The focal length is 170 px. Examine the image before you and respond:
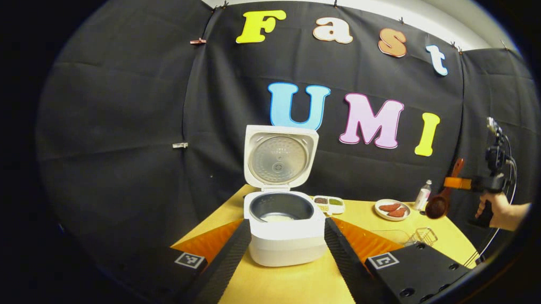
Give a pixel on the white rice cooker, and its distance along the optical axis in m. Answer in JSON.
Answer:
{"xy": [285, 239], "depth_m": 0.344}

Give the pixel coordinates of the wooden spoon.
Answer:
[439,204]

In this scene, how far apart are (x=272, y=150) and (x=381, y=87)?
28.80 inches

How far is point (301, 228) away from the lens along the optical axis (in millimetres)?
386

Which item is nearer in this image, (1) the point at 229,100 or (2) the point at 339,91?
(2) the point at 339,91

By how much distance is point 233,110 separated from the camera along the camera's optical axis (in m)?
0.932

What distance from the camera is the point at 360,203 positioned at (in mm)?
799

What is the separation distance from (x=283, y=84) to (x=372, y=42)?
2.069 ft

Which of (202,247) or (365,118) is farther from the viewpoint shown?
(365,118)

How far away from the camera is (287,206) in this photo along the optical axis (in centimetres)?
62.9

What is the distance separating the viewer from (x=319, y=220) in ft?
1.421

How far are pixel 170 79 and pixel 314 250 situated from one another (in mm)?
1080

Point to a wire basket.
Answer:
[422, 235]

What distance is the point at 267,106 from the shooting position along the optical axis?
0.899 meters

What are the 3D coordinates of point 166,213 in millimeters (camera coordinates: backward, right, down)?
(-829, -633, 428)

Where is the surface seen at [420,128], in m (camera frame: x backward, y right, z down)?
(-0.709, 0.880, -0.144)

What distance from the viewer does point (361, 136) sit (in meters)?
0.809

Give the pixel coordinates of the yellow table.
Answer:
[289, 289]

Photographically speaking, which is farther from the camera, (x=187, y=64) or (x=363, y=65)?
(x=187, y=64)

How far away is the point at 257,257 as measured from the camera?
0.384m

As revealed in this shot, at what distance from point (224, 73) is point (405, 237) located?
131.2 centimetres
